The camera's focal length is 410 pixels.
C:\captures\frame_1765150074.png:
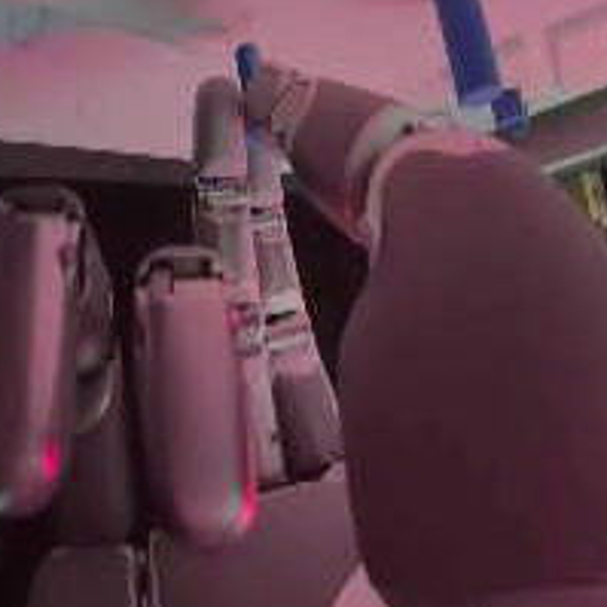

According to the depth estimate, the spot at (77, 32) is 122mm from the camera.
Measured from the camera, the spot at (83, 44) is 130mm away.
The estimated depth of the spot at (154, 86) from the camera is 173mm.
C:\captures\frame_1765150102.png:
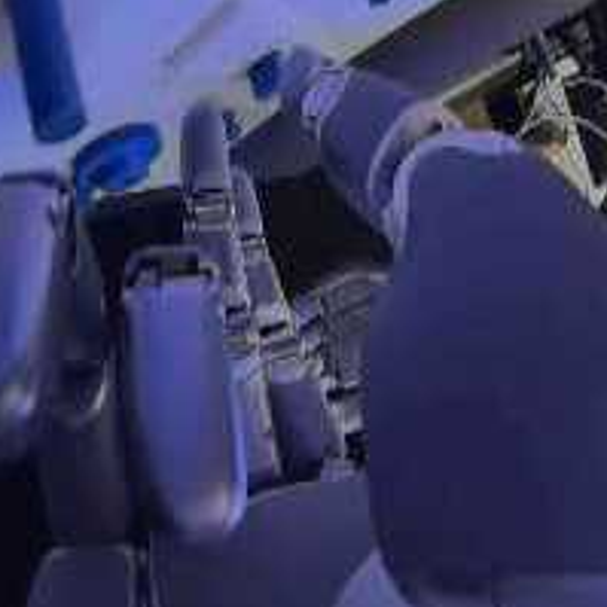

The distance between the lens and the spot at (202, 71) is 215mm.
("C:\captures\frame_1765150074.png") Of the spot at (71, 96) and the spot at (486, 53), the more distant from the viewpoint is the spot at (71, 96).
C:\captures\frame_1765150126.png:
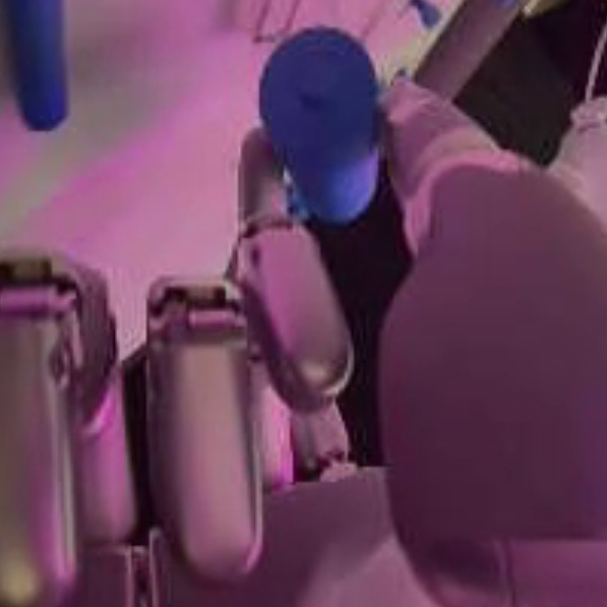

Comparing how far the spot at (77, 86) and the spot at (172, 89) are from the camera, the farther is the spot at (172, 89).
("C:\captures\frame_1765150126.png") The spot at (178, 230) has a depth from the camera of 246mm.
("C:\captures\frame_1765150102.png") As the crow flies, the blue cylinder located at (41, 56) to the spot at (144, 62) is 98mm.
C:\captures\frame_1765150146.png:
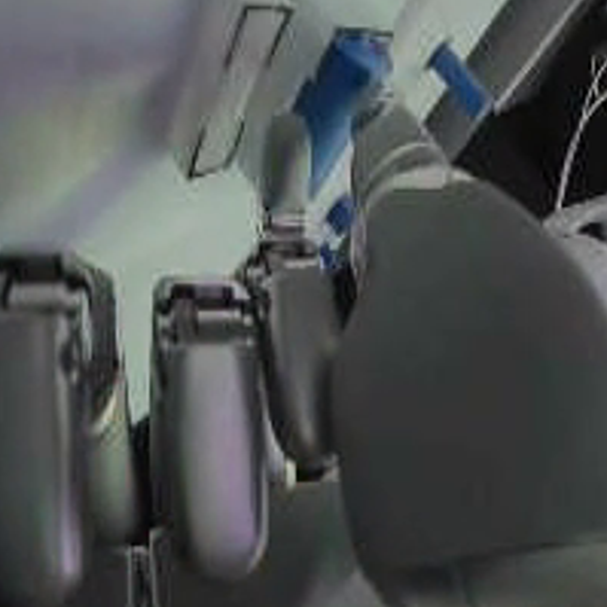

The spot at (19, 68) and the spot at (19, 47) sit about 5mm from each other.
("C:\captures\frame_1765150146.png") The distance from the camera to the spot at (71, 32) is 76mm.
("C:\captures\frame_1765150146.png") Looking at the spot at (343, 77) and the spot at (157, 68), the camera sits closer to the spot at (157, 68).
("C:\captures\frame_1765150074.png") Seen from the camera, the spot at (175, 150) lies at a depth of 247mm.
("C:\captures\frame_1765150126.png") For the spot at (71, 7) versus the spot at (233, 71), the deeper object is the spot at (233, 71).
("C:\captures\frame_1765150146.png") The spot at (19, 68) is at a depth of 73mm.
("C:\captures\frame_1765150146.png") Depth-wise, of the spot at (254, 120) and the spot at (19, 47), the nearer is the spot at (19, 47).
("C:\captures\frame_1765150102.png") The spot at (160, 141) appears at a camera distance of 269mm.
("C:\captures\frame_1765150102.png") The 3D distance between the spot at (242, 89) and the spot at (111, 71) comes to 109mm.
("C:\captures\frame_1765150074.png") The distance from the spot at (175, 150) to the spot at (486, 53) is 196mm.
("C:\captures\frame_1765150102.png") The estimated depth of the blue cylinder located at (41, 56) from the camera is 91mm.
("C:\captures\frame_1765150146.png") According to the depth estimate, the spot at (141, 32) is 90mm from the camera.
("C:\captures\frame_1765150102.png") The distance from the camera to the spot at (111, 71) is 172mm.
